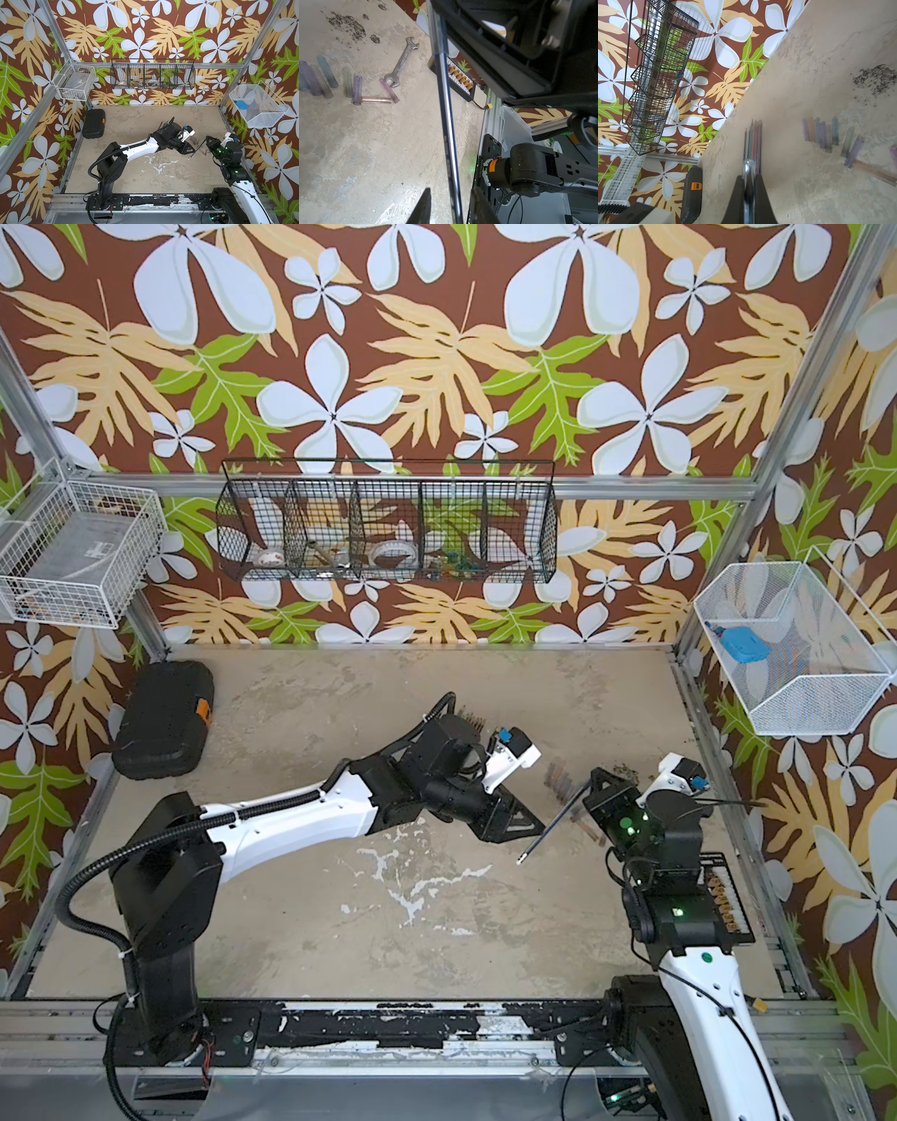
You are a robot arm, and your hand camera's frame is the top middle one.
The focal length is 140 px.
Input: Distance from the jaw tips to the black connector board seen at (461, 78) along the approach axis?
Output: 332 millimeters
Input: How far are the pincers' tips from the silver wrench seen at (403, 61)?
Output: 285 millimeters
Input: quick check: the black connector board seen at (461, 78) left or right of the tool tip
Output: right
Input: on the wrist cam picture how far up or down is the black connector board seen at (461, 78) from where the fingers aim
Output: up: 2 millimeters
